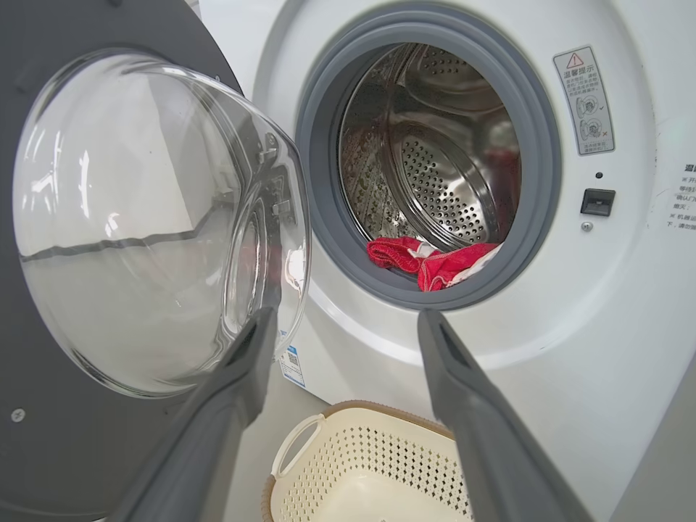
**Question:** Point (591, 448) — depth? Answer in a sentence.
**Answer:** Relative to the camera, point (591, 448) sits at a depth of 36.7 centimetres.

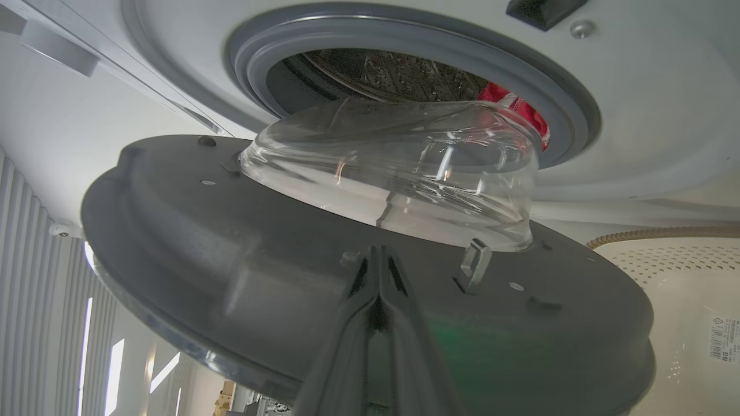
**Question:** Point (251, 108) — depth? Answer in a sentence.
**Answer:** Relative to the camera, point (251, 108) sits at a depth of 31.9 centimetres.

